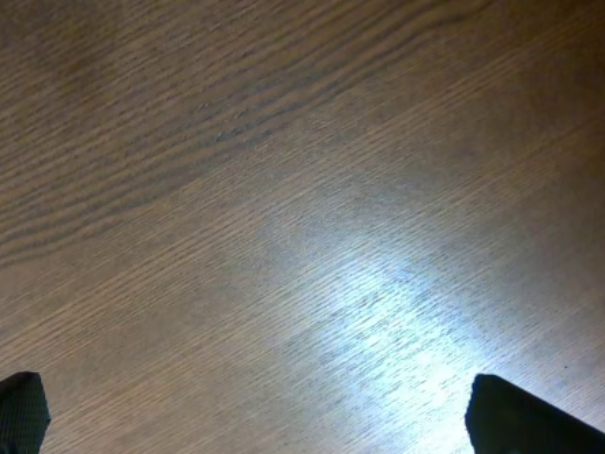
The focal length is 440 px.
| the spot at pixel [350, 128] distance from viewpoint | 22.1 cm |
| the spot at pixel [485, 36] distance from viewpoint | 22.9 cm |
| the spot at pixel [303, 199] distance from viewpoint | 22.3 cm |
| the spot at pixel [454, 207] distance from viewpoint | 25.0 cm |
